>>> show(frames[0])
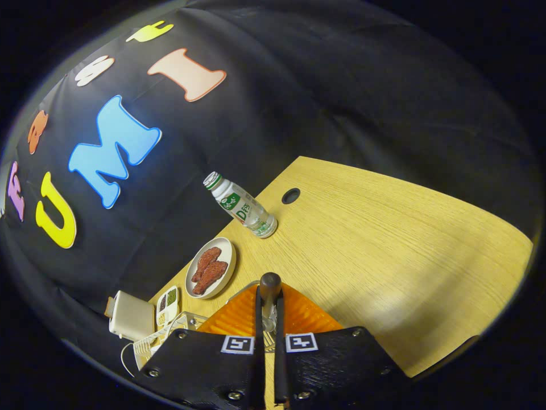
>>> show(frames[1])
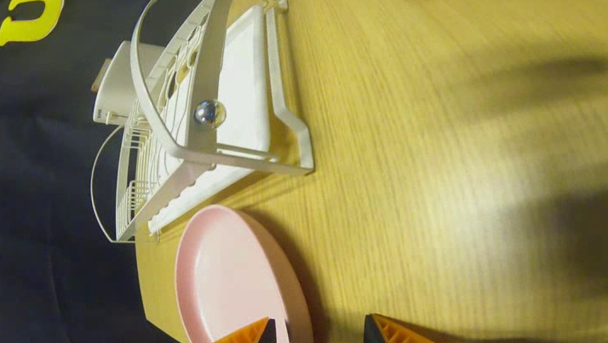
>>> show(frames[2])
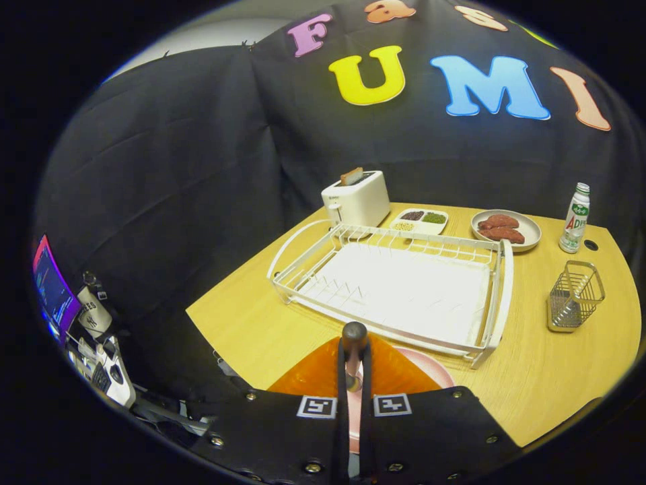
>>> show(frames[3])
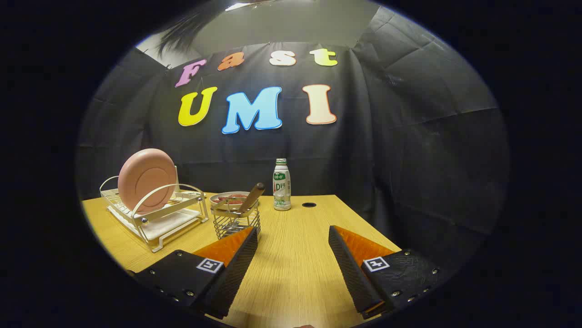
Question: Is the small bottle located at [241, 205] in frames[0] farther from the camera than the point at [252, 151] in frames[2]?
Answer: no

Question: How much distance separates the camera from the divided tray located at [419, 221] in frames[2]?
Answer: approx. 612 mm

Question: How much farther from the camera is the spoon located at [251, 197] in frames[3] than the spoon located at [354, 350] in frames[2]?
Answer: 96 mm

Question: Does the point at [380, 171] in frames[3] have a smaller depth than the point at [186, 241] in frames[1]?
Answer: no

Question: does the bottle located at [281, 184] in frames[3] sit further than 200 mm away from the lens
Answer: yes

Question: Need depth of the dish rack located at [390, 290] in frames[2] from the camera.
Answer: approx. 398 mm

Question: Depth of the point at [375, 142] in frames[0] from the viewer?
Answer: approx. 557 mm

